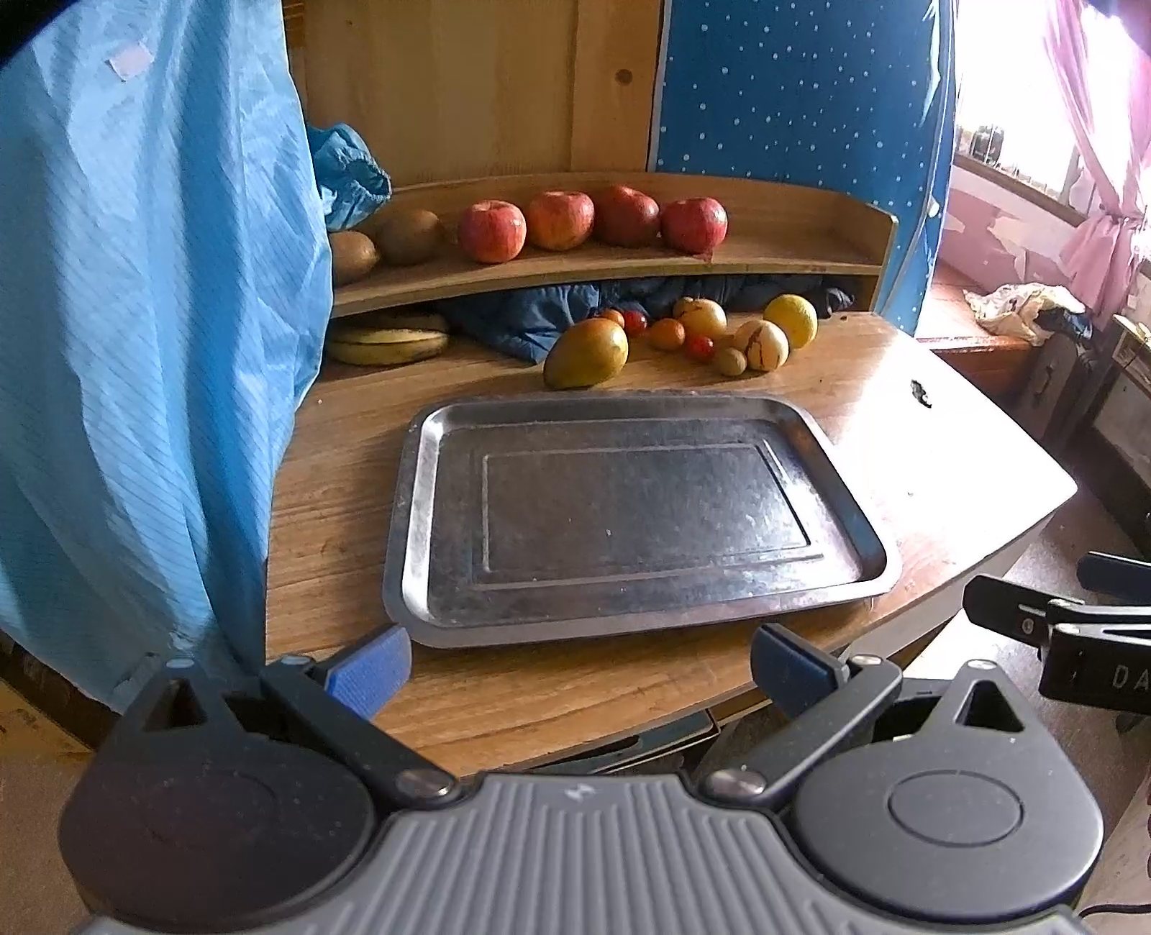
Is the arm more likely to bump nearby things while moving the bare metal tray seen at [855, 536] than while moving the mango?
Answer:
Yes
Compared with panning right, does panning the camera left carry more or less chance of the bare metal tray seen at [855, 536] blocking the middle of the view?
Answer:
Less
If told to leave out the narrower object, which of the mango or the bare metal tray seen at [855, 536] would you keep?
Answer:
The bare metal tray
With columns numbered from the right edge, is the column shift that would bring the bare metal tray seen at [855, 536] to the centre negative or positive?
Answer:
Positive
